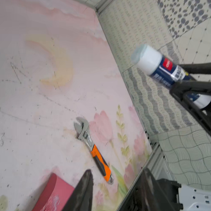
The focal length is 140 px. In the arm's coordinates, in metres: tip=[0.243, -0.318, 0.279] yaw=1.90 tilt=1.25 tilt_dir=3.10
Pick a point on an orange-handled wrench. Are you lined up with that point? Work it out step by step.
Orange-handled wrench: at (93, 149)
Spot straight below the gripper: (2, 193)
Error right in the picture ≈ 0.176 m
Error up in the picture ≈ 0.105 m
Picture right, in the arm's axes = (cos(yaw), sin(yaw)) = (cos(1.90), sin(1.90)) = (-0.323, 0.946)
Picture up, in the arm's axes = (-sin(yaw), cos(yaw)) = (-0.946, -0.323)
Move = error right · picture right + error up · picture up = 0.176 · (-0.323, 0.946) + 0.105 · (-0.946, -0.323) = (-0.156, 0.133) m
New position = tip + move = (0.243, -0.318) + (-0.156, 0.133) = (0.087, -0.185) m
Distance to move = √((-0.156)² + 0.133²) = 0.205 m
Lined up (within 0.02 m)? 0.205 ≥ 0.02, so no
